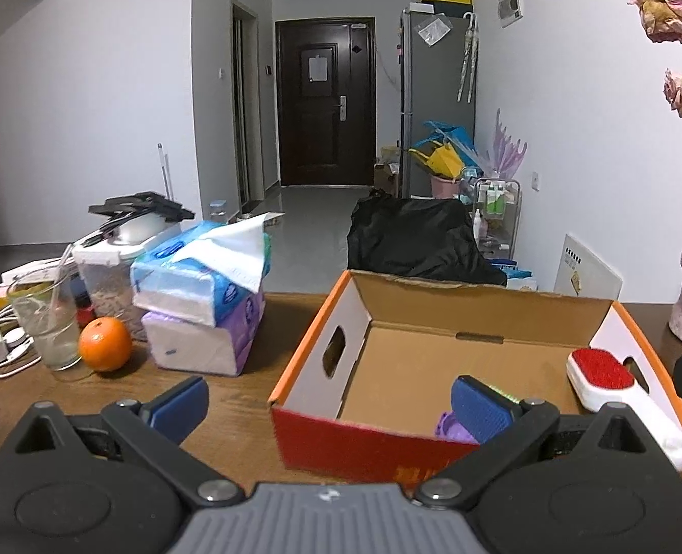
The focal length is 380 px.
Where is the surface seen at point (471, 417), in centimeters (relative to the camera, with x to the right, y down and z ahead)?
(4.5, 4.7, 11.8)

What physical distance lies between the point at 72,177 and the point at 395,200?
8.568 ft

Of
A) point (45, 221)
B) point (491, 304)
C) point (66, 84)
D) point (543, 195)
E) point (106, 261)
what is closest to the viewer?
point (106, 261)

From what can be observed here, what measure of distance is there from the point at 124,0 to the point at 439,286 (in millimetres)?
2995

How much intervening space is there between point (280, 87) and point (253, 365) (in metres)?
4.504

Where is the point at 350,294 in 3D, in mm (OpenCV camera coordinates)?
(11, 19, 416)

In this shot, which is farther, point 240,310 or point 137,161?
point 137,161

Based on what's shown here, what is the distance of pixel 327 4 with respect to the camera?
3630 millimetres

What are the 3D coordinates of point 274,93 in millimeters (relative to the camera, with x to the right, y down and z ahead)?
(-777, -2200, 4156)

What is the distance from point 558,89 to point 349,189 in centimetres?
328.9

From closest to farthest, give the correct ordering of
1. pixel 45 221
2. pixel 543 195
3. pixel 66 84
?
pixel 543 195 → pixel 66 84 → pixel 45 221

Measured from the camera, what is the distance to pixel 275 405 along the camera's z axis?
240 mm

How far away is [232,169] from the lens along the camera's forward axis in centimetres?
316.2

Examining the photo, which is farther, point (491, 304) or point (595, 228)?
point (595, 228)

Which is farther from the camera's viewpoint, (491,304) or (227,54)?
(227,54)

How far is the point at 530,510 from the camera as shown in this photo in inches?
1.92

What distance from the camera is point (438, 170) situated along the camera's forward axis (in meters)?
2.480

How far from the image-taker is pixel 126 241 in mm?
393

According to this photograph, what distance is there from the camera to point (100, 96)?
2.185 meters

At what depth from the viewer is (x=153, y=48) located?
206.1cm

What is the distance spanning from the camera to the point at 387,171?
13.359ft

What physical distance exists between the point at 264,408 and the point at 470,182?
2.005 m

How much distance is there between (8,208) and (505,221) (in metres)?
4.098
